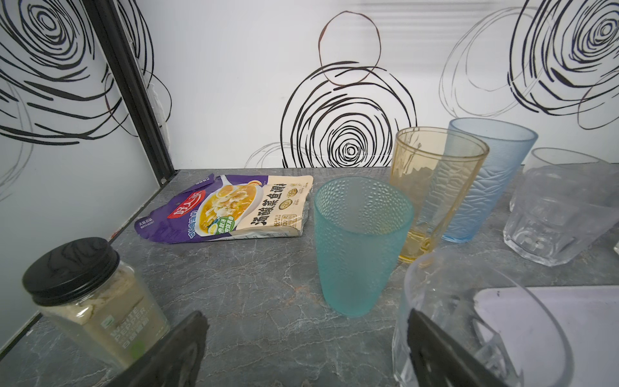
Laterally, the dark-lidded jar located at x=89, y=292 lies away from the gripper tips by 13.9 cm to the left.
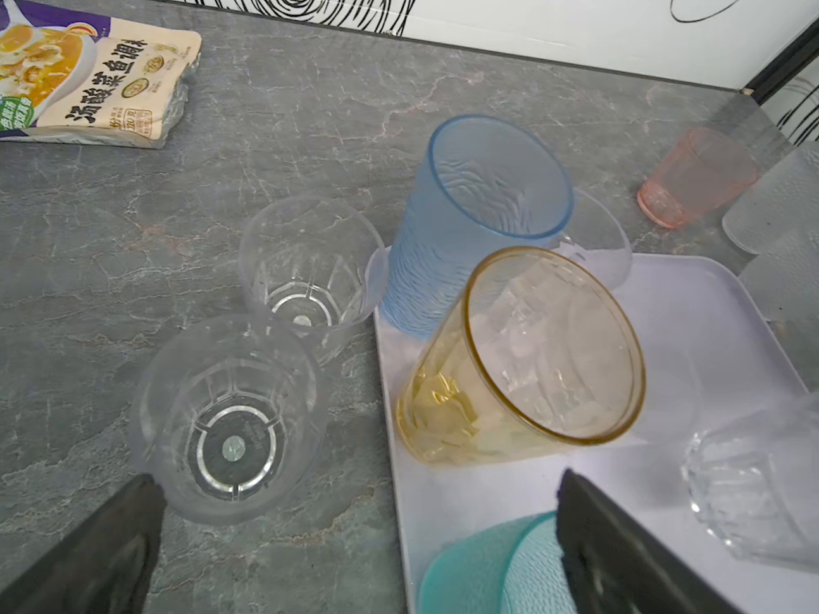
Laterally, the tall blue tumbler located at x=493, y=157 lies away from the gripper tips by 8.1 cm to the right.
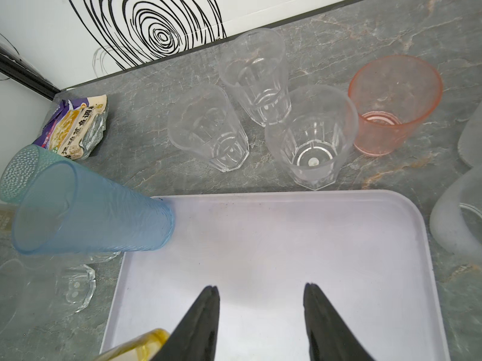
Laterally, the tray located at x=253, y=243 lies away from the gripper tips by 1.1 cm to the left.
